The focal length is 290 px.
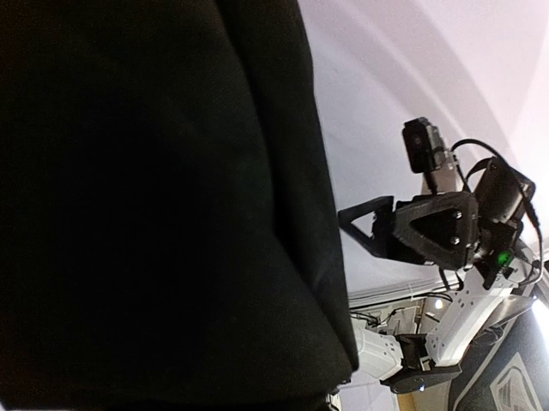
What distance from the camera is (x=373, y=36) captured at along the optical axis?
1.243ft

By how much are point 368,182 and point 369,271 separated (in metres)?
0.220

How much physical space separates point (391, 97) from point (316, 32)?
0.160 m

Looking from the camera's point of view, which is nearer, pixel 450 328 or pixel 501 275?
pixel 501 275

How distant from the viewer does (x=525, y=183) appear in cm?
23.2

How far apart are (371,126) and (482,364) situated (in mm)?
3939

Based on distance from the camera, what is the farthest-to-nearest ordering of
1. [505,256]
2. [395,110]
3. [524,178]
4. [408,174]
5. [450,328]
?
[408,174] > [395,110] > [450,328] > [505,256] > [524,178]

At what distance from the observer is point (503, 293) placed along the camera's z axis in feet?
0.946

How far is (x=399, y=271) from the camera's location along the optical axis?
0.615 m

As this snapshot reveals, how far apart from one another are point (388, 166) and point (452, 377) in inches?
15.46

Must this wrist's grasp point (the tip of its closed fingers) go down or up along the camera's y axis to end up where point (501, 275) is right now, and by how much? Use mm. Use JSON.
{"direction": "down", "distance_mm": 37}

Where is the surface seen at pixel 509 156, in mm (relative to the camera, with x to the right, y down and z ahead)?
(492, -94, 461)

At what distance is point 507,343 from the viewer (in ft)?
7.244

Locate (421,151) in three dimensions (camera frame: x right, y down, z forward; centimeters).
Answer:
(15.2, -5.1, 26.8)

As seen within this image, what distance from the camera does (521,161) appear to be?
46.4 cm

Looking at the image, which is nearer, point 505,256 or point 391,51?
point 505,256

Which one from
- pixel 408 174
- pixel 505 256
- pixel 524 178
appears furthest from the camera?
pixel 408 174

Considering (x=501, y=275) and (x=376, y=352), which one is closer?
(x=501, y=275)

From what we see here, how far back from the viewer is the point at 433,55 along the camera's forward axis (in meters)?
0.383

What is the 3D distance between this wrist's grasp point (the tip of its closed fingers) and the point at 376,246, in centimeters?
21.5

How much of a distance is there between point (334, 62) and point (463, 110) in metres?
0.252

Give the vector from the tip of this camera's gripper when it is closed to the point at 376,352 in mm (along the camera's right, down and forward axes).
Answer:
(153, 171, 280)

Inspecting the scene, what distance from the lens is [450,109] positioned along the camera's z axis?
42.9 centimetres

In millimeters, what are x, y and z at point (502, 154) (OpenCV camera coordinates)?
(468, -96, 462)

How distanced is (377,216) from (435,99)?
286 mm

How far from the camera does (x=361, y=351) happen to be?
0.364 m
